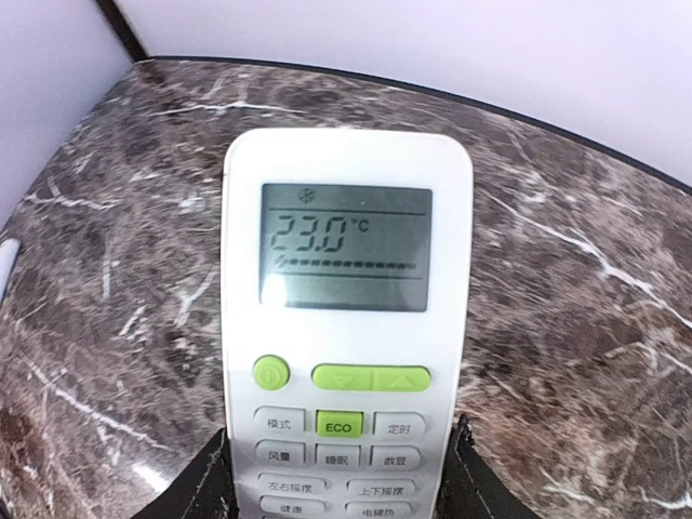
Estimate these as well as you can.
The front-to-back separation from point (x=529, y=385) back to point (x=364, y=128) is 14.7 centimeters.
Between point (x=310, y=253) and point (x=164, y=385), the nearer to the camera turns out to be point (x=310, y=253).
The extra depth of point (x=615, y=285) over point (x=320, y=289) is 19.0 centimeters.
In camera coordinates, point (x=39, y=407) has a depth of 31.0 centimeters.
